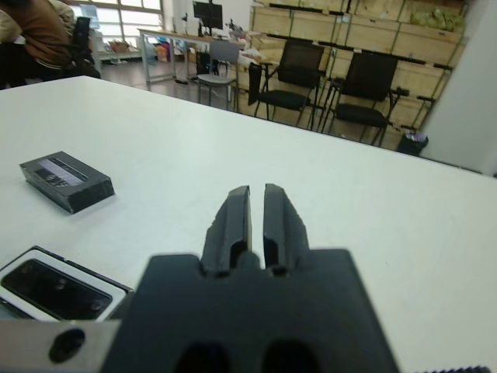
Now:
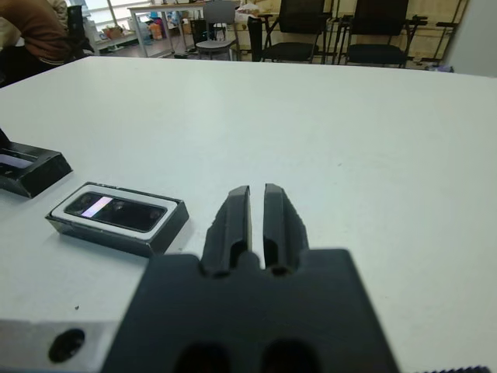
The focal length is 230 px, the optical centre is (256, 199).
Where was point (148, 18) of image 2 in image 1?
[156, 40]
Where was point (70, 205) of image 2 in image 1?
[9, 274]
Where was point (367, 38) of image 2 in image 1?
[354, 99]
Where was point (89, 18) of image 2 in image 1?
[97, 29]
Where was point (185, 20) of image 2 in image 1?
[191, 49]
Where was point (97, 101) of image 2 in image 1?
[77, 131]
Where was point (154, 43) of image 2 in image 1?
[157, 64]
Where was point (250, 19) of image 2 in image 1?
[252, 64]
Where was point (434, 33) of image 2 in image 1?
[414, 105]
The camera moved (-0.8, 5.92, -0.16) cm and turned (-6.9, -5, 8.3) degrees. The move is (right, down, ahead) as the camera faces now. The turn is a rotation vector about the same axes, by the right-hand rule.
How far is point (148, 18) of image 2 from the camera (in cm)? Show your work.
Match in image 1: (156, 40)
Lens distortion: small
With the camera's turn undone = (156, 40) rotated by (6.9, 5, -8.3) degrees = (146, 19)
Disparity in x = 146 - 148 = -2 px, too small to triangulate
Depth ≈ 353.3 cm
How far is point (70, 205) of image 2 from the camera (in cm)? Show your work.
Match in image 1: (9, 274)
Lens distortion: too large to triangulate
Depth ≈ 20.0 cm
